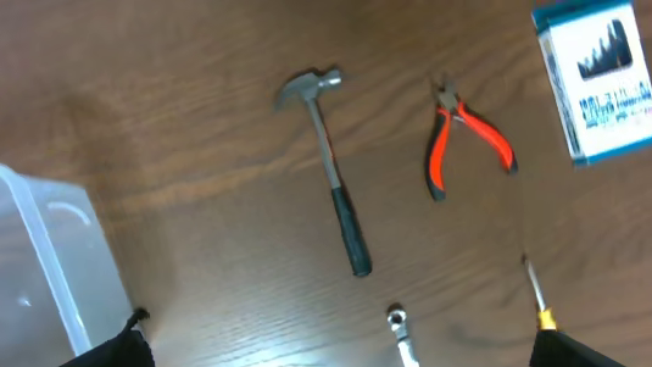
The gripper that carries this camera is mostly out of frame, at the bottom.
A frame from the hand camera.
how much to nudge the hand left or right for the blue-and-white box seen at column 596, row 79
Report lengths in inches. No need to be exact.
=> 9 in right.
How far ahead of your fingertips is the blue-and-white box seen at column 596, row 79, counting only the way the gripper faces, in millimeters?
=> ~293 mm.
